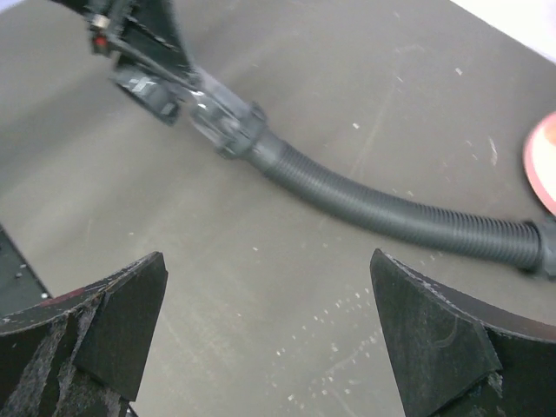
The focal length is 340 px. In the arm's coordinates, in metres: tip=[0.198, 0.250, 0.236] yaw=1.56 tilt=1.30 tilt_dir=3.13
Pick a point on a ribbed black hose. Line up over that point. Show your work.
Ribbed black hose: pixel (467, 234)
Spot straight below the gripper: (266, 321)
Gap right in the picture ~ 0.212 m
Gap up in the picture ~ 0.083 m
Picture right, in the arm's axes = (cos(yaw), sin(yaw)) = (cos(1.56), sin(1.56)) = (0.011, 1.000)
Picture up, in the arm's axes = (-sin(yaw), cos(yaw)) = (-1.000, 0.011)
Move = gap right * picture right + gap up * picture up = 0.212 * (0.011, 1.000) + 0.083 * (-1.000, 0.011) = (-0.081, 0.213) m
Target = tip + move = (0.198, 0.250) + (-0.081, 0.213) = (0.117, 0.463) m
Distance to move = sqrt((-0.081)**2 + 0.213**2) = 0.228 m
Lined up before moving (within 0.02 m)? 0.228 >= 0.02, so no
